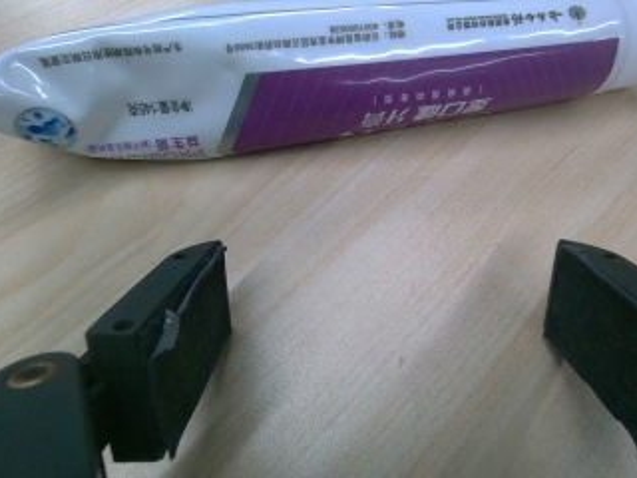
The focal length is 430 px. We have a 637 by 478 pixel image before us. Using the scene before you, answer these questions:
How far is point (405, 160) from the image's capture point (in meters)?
0.13

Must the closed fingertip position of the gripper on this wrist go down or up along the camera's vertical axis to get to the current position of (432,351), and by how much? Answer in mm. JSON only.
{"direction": "down", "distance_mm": 19}

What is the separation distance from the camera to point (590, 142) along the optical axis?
0.13 metres

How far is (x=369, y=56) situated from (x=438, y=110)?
2.6cm

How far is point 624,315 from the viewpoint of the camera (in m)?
0.07

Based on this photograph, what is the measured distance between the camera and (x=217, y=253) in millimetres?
89

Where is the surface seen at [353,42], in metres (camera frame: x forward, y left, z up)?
(0.111, -0.009, 0.051)

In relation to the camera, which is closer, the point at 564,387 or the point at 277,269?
the point at 564,387

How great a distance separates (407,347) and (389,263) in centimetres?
2.2

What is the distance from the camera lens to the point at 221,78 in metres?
0.11

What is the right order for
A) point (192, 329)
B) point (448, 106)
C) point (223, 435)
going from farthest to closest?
1. point (448, 106)
2. point (223, 435)
3. point (192, 329)

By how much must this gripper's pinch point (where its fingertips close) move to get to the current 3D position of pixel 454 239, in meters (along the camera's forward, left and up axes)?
(0.002, -0.020, 0.007)

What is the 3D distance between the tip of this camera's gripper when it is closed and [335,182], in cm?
3.0

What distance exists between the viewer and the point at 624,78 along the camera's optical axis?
4.86 inches

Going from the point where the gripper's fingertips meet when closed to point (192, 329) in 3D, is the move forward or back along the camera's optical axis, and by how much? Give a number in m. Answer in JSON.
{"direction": "back", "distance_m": 0.036}

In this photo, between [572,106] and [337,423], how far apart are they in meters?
0.12

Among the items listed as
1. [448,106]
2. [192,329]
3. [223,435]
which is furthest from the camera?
[448,106]

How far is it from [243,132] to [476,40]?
6.7cm

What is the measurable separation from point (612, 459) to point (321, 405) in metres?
0.06

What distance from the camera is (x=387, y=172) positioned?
127 millimetres

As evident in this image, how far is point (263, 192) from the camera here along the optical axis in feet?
0.42

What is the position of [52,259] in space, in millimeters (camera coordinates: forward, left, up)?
(122, 72, -6)

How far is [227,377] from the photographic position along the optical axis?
4.03 inches

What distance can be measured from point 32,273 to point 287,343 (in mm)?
73

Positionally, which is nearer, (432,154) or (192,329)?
(192,329)

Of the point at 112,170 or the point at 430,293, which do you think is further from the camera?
the point at 112,170

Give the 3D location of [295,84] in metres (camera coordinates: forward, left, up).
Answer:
(0.114, 0.006, 0.041)
